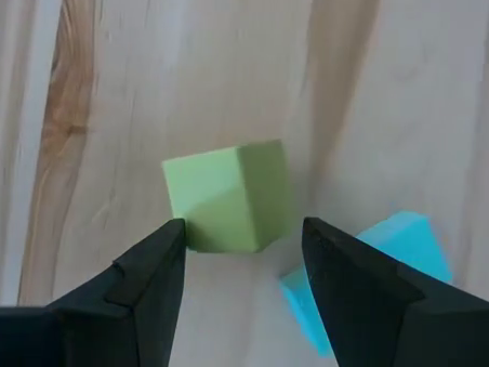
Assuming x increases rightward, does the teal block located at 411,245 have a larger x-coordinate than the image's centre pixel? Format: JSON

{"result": "yes"}

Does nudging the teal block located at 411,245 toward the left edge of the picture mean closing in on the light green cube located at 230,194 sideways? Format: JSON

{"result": "yes"}

